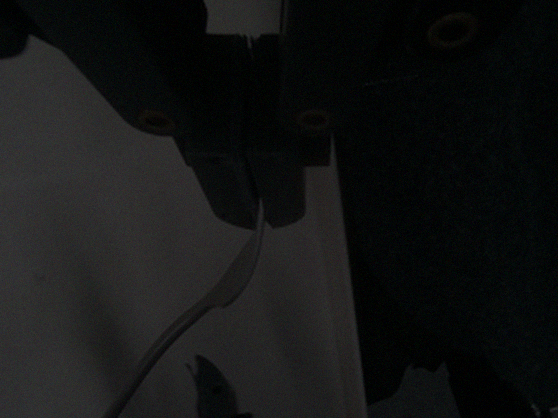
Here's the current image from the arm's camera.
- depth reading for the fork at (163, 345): 20.8 cm
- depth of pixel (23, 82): 16.9 cm
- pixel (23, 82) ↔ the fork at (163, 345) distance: 12.5 cm
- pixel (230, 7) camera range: 16.9 cm
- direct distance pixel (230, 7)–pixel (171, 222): 9.0 cm
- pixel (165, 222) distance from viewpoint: 19.3 cm
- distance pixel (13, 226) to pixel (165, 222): 6.1 cm
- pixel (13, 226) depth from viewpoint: 18.6 cm
